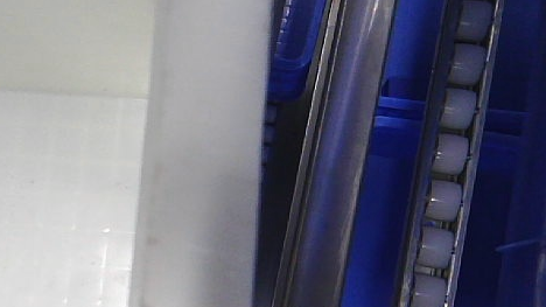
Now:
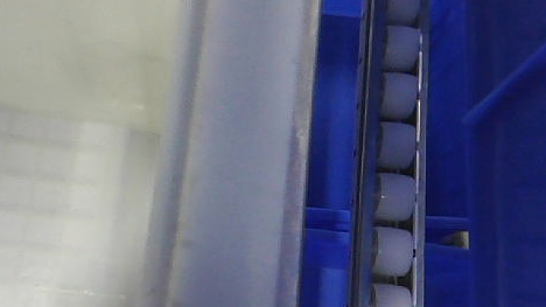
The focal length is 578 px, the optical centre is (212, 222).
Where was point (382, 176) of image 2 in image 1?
[453, 48]
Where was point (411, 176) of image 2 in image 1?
[479, 48]
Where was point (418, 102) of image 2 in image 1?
out of view
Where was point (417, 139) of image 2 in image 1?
[489, 16]
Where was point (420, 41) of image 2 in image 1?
out of view
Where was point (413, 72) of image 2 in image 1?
out of view
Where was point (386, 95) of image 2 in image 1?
out of view
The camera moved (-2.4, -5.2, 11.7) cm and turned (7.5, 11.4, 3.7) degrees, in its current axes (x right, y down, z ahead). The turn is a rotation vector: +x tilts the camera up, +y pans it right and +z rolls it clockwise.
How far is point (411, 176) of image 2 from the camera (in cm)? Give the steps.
Match in image 1: (479, 48)
Lens distortion: small
Without the rotation = (479, 48) rotated by (-7.5, -11.4, -3.7) degrees = (336, 125)
Shift in x = 336 - 411 = -75 px
Pixels from centre = 336 - 212 = 124 px
Depth = (focal length * move right - pixels from centre * move ahead) / shift = (578 * (-2.4) - 124 * 11.7) / (-75) = (-1387.2 - 1450.8) / (-75) = -2838 / (-75) = 37.8 cm
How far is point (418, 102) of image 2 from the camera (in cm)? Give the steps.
Match in image 1: out of view, so can't triangulate
Depth ≈ 38.2 cm
